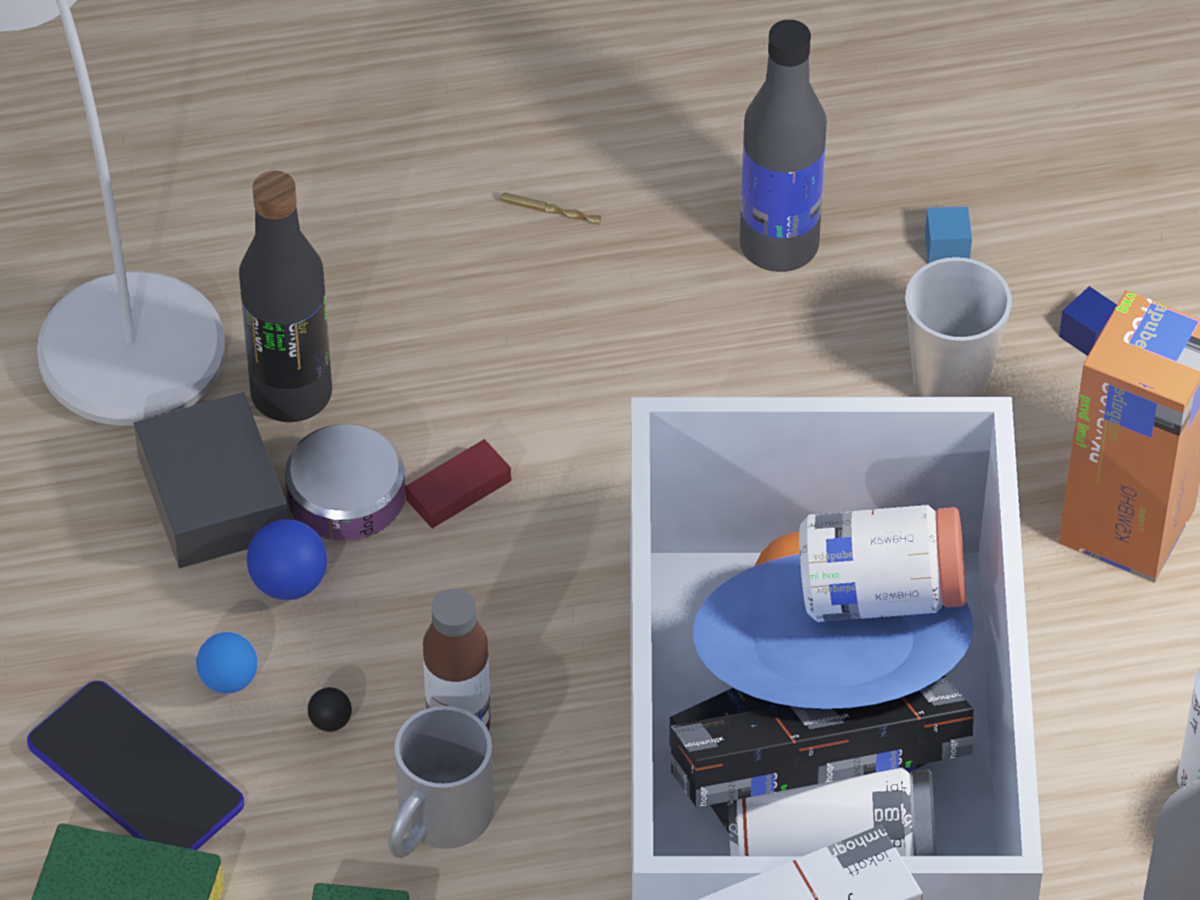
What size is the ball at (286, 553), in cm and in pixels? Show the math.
True span ≈ 5.5 cm
Edge pixels: (286, 520), (286, 599)
Apparent span = 599 − 520 = 79 px
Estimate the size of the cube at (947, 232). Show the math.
True span ≈ 3.8 cm
Edge pixels: (944, 207), (951, 257)
Apparent span = √((951 − 944)² + (257 − 207)²) = 50 px
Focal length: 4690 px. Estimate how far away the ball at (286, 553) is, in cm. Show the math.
Distance = focal length × true span / apparent span = 4690 × 5.5 / 79 = 326.5 cm
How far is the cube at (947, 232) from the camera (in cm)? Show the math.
Distance = focal length × true span / apparent span = 4690 × 3.8 / 50 = 356.4 cm
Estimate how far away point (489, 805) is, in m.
3.189
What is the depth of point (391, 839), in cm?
313.7
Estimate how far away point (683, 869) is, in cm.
298.7
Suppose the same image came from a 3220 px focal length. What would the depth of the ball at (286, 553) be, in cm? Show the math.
Distance = focal length × true span / apparent span = 3220 × 5.5 / 79 = 224.2 cm
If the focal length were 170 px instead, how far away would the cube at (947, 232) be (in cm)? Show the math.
Distance = focal length × true span / apparent span = 170 × 3.8 / 50 = 12.9 cm
